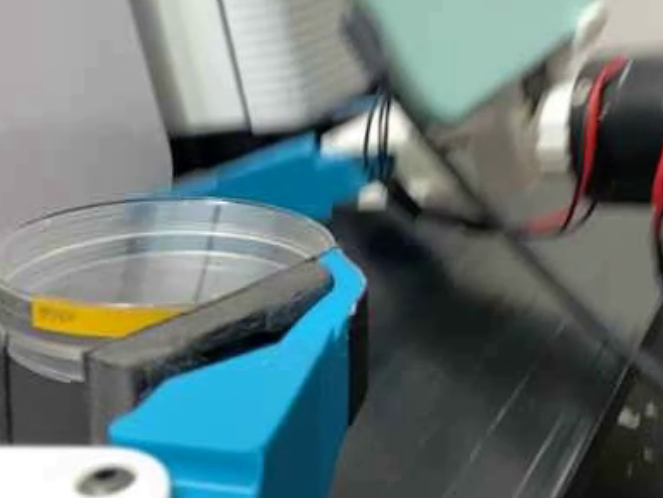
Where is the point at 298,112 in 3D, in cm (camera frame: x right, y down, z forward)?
(-2.1, -8.8, 50.0)

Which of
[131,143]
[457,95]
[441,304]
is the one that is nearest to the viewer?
[457,95]

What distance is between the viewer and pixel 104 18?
47.0cm

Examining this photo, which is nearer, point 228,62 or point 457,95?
point 457,95

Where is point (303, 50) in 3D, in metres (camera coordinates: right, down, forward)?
(-0.018, -0.127, 0.492)

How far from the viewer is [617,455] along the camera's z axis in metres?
0.466

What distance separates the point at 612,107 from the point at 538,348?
94mm

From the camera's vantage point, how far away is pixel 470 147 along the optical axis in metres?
0.295

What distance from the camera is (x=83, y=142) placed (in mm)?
462

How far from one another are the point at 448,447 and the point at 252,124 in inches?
12.53

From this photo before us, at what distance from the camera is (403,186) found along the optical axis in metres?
0.314

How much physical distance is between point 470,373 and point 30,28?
0.309m

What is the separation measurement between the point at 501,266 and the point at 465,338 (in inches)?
2.63

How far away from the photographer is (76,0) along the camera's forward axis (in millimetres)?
453

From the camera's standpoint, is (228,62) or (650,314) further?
(228,62)

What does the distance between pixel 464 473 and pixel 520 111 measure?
14.0cm

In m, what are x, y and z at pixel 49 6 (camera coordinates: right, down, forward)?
(-0.159, -0.137, 0.439)

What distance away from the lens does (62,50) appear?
0.446 metres

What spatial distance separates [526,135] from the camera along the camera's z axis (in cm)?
30.0

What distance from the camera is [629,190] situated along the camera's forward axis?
27.4 cm

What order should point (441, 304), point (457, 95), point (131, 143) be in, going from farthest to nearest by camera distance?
point (131, 143), point (441, 304), point (457, 95)

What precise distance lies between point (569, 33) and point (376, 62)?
0.118 meters

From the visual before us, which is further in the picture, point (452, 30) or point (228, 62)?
point (228, 62)
